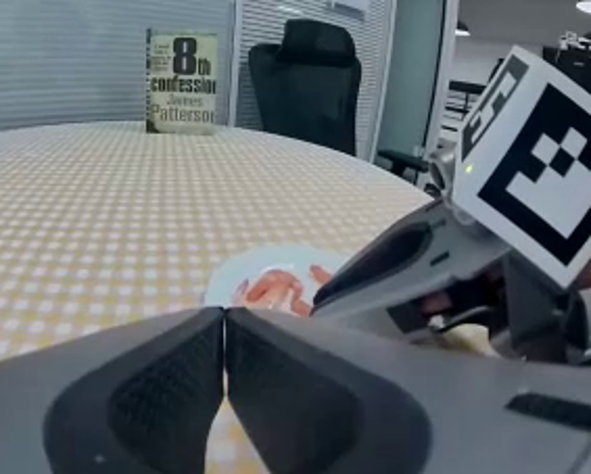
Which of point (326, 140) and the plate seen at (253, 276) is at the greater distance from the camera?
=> Point (326, 140).
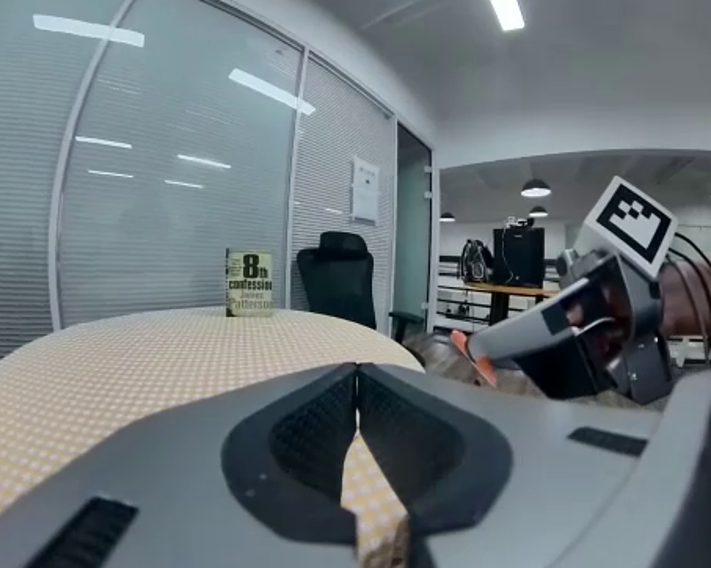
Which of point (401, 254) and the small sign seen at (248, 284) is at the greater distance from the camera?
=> Point (401, 254).
